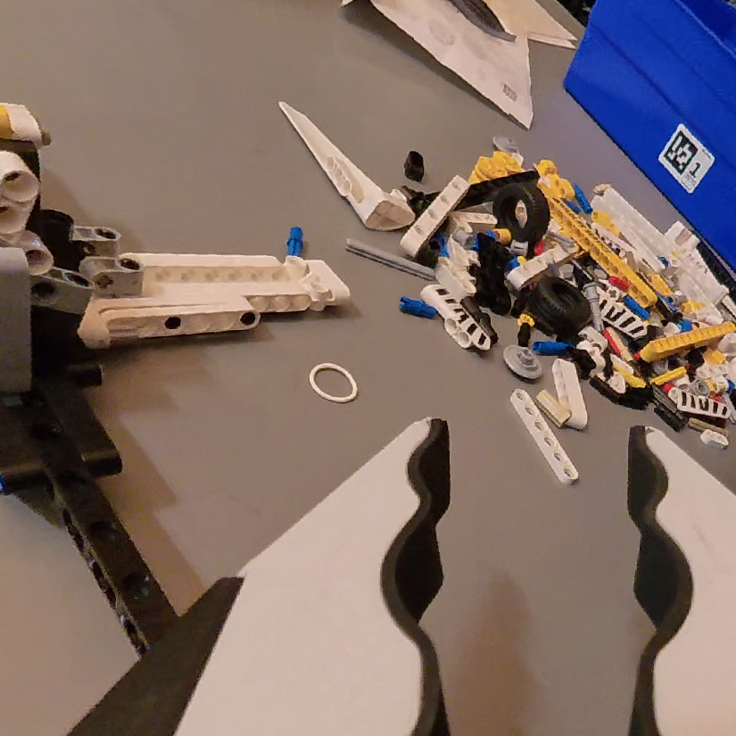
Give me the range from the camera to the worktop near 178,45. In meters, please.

0.392 meters.

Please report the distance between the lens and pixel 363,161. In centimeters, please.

39.0 centimeters.

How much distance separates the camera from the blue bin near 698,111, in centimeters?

51.7 centimeters.

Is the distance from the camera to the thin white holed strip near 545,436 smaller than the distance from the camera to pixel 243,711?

No.

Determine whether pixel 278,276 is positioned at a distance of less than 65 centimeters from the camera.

Yes.

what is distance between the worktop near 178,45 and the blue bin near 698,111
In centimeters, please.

34.4 centimeters.

